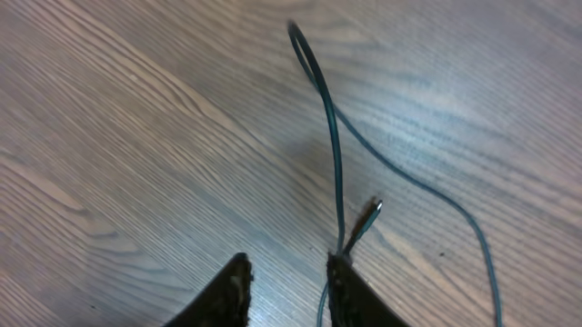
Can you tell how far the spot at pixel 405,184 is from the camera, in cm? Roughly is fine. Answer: 25 cm
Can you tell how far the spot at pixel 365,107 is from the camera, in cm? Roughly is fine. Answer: 25 cm
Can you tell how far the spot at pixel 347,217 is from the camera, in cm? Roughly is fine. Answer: 26 cm
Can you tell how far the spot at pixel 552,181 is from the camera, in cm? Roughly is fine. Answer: 24 cm
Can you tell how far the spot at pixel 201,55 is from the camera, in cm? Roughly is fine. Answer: 26 cm
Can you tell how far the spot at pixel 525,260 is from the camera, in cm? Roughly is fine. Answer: 25 cm
